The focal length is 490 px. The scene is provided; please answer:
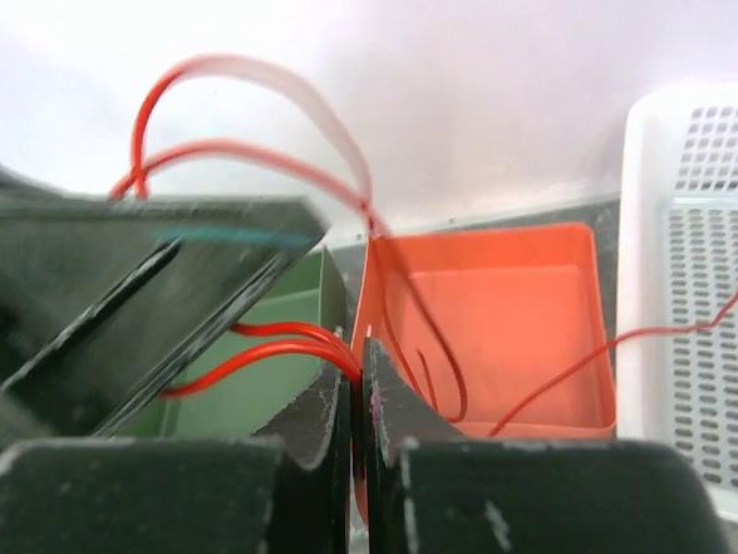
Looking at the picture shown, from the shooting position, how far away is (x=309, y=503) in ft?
0.148

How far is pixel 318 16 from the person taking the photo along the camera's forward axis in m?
0.390

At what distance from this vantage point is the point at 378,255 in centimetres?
47.8

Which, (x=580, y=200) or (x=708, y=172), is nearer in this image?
(x=708, y=172)

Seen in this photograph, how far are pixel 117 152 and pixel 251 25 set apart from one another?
0.209 m

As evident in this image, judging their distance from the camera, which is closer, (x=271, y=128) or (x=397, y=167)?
(x=271, y=128)

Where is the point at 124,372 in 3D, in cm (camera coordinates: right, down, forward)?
(-6.0, 2.4, 11.9)

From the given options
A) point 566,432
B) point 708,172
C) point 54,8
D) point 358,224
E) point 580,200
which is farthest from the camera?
point 358,224

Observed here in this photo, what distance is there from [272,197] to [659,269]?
1.269 feet

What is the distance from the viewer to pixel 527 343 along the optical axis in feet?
1.409

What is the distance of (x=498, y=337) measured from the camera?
17.34 inches

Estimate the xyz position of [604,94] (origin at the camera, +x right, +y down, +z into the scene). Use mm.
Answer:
(209, -162, 435)

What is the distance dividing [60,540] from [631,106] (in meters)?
0.516

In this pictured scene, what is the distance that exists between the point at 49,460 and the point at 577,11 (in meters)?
0.451

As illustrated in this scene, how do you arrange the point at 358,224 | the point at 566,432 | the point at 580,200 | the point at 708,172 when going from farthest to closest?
the point at 358,224
the point at 580,200
the point at 708,172
the point at 566,432

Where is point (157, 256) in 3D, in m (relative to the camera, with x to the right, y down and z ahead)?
(-0.052, -0.005, 0.121)

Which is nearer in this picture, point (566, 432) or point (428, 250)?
point (566, 432)

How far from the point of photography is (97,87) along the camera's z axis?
443mm

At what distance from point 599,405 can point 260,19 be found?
0.406m

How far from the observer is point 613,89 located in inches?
16.99

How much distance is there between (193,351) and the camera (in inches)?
4.81

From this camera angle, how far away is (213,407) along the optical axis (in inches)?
18.83

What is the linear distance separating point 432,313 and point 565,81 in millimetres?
238
